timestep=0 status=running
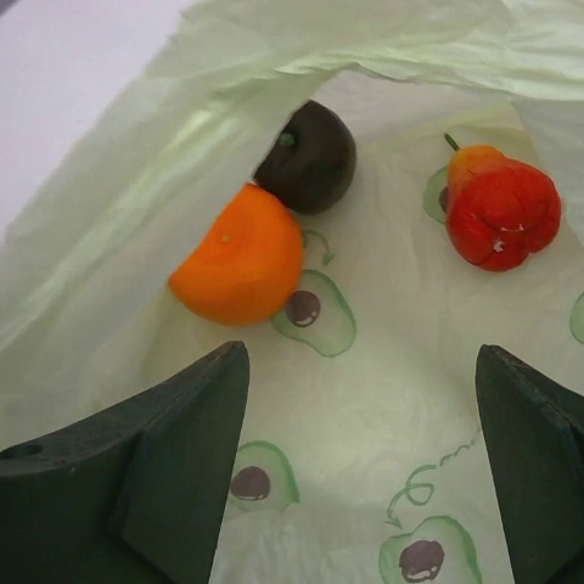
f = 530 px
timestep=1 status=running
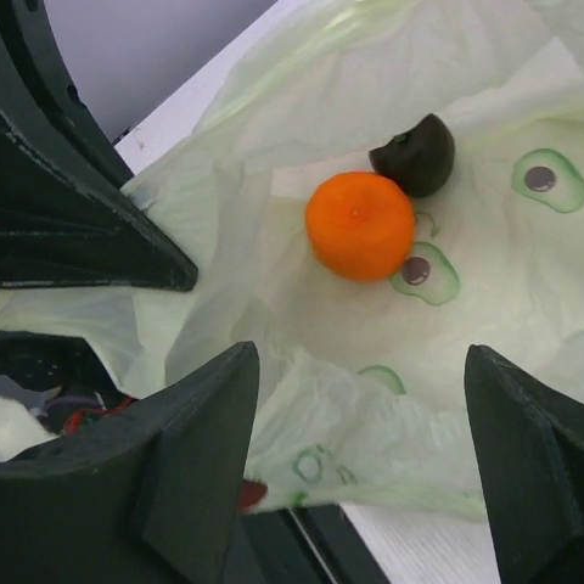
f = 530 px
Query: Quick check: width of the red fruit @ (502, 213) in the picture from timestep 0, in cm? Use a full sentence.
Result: The real-world width of the red fruit @ (502, 213) in the picture from timestep 0 is close to 6cm.
